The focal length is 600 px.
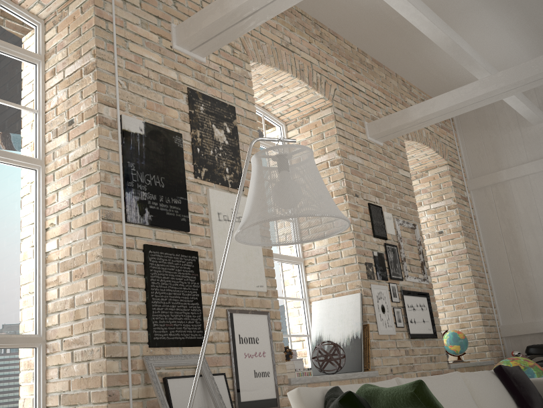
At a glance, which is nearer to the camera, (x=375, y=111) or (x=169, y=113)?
(x=169, y=113)

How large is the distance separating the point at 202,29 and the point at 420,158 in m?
5.29

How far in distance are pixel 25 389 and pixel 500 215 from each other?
7583 millimetres

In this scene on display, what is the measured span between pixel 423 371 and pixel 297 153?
514 centimetres

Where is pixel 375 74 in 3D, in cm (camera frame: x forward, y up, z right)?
(795, 168, 135)

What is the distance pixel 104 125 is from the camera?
13.0 feet

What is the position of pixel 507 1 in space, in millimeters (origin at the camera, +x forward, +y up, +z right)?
(7194, 2345, 2714)

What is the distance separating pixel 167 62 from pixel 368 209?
3039 millimetres

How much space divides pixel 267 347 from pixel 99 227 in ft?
5.69

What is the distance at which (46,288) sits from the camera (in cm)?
399

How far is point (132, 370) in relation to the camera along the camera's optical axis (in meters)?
3.62

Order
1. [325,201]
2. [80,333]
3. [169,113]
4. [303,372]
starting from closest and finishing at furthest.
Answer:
[325,201]
[80,333]
[169,113]
[303,372]

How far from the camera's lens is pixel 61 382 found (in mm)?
3720

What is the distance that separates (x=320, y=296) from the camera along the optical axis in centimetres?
645

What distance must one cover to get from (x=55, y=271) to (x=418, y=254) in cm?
479

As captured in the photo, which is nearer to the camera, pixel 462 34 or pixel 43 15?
pixel 43 15

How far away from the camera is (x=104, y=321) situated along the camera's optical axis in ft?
11.7

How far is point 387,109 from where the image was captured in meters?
7.95

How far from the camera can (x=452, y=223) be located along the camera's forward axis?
29.6ft

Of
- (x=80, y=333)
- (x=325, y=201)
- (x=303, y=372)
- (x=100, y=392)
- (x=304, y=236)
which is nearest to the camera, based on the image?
(x=325, y=201)

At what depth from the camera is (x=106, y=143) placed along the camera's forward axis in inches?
155

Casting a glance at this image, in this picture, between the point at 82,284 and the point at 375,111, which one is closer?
the point at 82,284

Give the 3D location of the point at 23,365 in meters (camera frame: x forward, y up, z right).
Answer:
(3.78, -1.05, -1.62)
